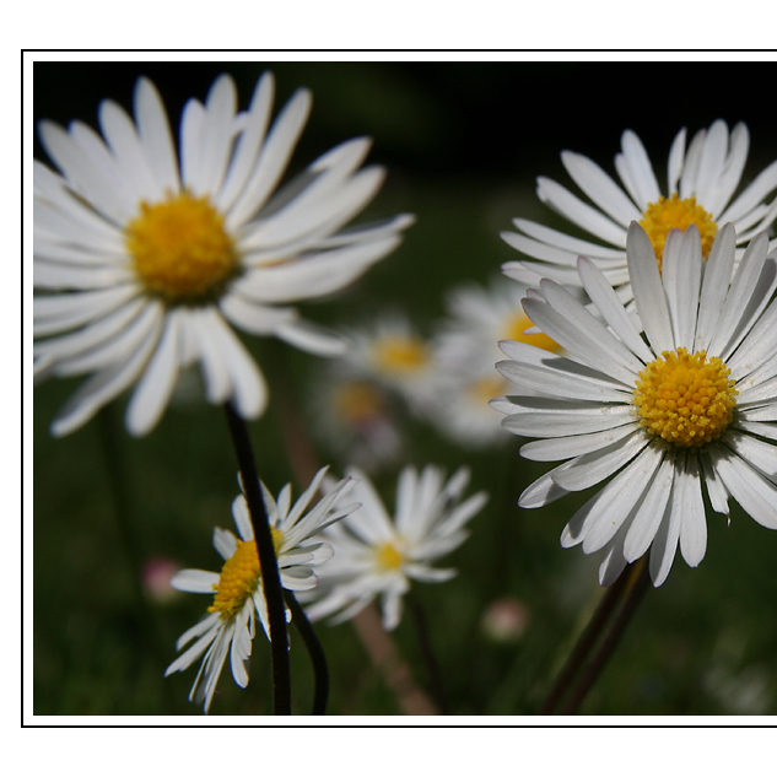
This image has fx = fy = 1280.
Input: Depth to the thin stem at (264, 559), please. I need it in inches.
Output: It's about 3.3 in away.
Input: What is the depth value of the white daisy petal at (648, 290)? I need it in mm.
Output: The depth is 93 mm.
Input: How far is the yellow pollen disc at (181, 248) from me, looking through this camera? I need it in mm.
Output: Somewhere near 83 mm.
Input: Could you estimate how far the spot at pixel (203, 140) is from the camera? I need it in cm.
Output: The spot at pixel (203, 140) sits about 8.9 cm away.
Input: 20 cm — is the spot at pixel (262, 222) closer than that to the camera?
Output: yes
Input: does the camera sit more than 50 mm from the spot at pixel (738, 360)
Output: yes
